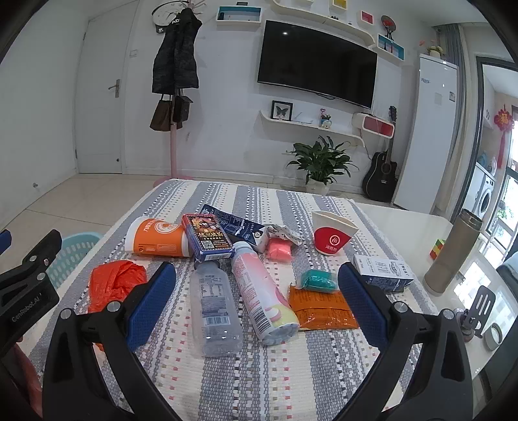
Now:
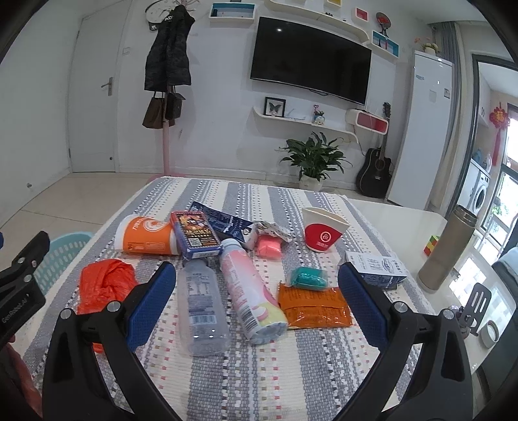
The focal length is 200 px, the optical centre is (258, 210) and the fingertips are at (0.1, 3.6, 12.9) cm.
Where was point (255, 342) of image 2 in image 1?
[267, 343]
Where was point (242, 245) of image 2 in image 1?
[254, 248]
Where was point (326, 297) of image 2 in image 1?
[336, 299]
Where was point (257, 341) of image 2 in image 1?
[269, 342]
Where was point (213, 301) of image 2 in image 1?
[226, 302]
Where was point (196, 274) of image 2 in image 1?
[209, 276]
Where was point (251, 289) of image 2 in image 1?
[263, 291]
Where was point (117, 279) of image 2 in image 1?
[129, 280]
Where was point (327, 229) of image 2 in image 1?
[336, 232]
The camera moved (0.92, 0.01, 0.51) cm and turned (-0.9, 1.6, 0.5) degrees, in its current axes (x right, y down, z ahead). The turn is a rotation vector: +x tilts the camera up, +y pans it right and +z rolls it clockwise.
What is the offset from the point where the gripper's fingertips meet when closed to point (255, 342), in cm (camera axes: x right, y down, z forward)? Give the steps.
Same point in image 1: (267, 343)
Lens distortion: too large to triangulate
Depth by eye ~ 19.2 cm
Right of the camera ~ -0.4 cm
Down from the camera ~ 15.0 cm
Offset = (right, down, depth) - fingertips = (-0.4, 15.0, 19.2) - (0.1, 3.6, 12.9) = (-0.5, 11.4, 6.3) cm
Would closing now pinch that exact spot? no
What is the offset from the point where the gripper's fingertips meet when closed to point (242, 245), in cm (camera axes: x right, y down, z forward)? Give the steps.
Same point in image 1: (254, 248)
Lens distortion: small
Without the rotation = (254, 248) rotated by (0.9, -1.6, -0.5) degrees = (249, 245)
Parallax in x = 249 - 242 = 7 px, too small to triangulate
Depth by eye ~ 33.4 cm
Right of the camera = (x - centre x) * depth / focal length = (242 - 258) * 33.4 / 200 = -2.7 cm
Down from the camera = (y - centre y) * depth / focal length = (245 - 210) * 33.4 / 200 = 5.8 cm
Offset = (right, down, depth) - fingertips = (-2.7, 5.8, 33.4) - (0.1, 3.6, 12.9) = (-2.8, 2.2, 20.5) cm
Would closing now pinch that exact spot? no
